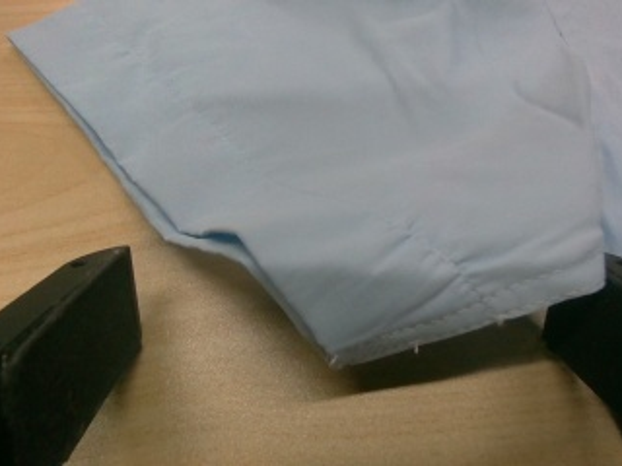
1. Compute the depth of pixel 199,259 in camera coordinates. Roughly is fine. Spell it out.
One hundred six millimetres
2. Distance of pixel 521,305 from the lens? Roughly is fine. Spell it out.
Seventy-seven millimetres
3. does pixel 609,66 exceed 70 millimetres in distance from the camera
Yes
4. Tell me the distance from the viewpoint to pixel 135,245. Roughly is fine. Spell it out.
One hundred eight millimetres
5. Give an estimate of the distance between pixel 609,66 and pixel 199,259. Roughly is fine. Spell it out.
One hundred forty-four millimetres
6. State how much farther from the camera pixel 115,156 is than pixel 212,253. Roughly is fine. Spell it out.
Twenty-three millimetres
7. depth of pixel 119,222
Roughly is fine. Spell it out.
One hundred eleven millimetres
8. How far is pixel 135,245 from pixel 119,222? Roughly is fine. Spell it out.
Nine millimetres
